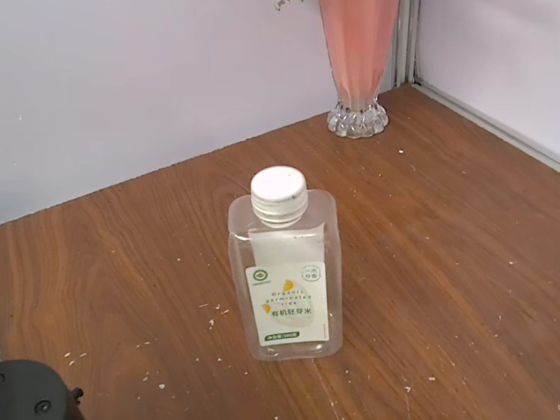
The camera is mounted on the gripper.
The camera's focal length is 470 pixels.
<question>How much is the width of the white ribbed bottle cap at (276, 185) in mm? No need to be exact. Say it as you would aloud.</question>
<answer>Forty millimetres.</answer>
